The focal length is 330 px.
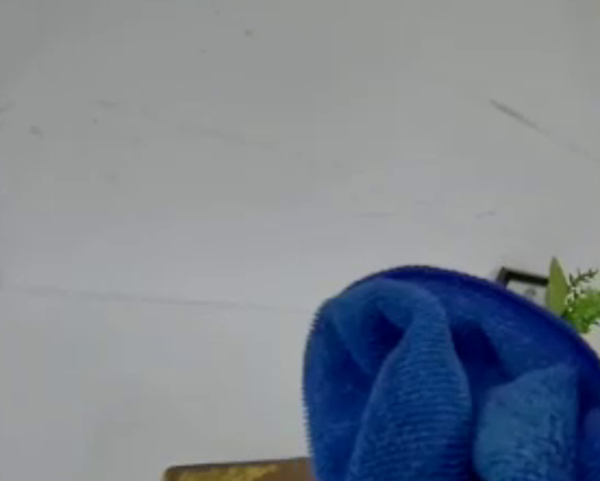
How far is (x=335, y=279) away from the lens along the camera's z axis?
40.7 centimetres

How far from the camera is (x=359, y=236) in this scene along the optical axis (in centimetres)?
39.6

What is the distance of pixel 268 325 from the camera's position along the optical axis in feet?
1.240

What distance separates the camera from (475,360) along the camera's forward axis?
6.8 centimetres

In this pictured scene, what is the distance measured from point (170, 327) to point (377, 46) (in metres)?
0.356

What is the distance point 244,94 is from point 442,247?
0.290 metres

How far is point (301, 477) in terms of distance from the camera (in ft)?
0.493

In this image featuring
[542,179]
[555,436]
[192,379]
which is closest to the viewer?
[555,436]

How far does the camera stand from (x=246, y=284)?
0.400 m

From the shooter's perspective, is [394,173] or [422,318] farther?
[394,173]

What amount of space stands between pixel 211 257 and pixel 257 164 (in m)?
0.112

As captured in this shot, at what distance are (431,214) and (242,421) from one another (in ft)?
1.034

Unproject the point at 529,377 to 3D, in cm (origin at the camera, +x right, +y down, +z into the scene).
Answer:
(5.1, 3.0, 5.8)

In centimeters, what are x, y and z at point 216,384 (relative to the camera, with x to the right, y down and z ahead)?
(-8.0, 12.2, 28.5)

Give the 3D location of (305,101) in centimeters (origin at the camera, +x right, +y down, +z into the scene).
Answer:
(0.0, -14.3, 35.2)

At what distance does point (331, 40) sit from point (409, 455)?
37.4cm

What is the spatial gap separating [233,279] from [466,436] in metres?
0.360

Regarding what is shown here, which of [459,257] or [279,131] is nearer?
[279,131]

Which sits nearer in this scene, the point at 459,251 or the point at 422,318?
the point at 422,318

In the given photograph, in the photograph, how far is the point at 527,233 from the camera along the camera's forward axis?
0.411 metres

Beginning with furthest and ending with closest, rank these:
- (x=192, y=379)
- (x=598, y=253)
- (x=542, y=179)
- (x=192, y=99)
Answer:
(x=598, y=253) → (x=542, y=179) → (x=192, y=99) → (x=192, y=379)

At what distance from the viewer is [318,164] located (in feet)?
1.219

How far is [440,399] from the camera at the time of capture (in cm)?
5.9
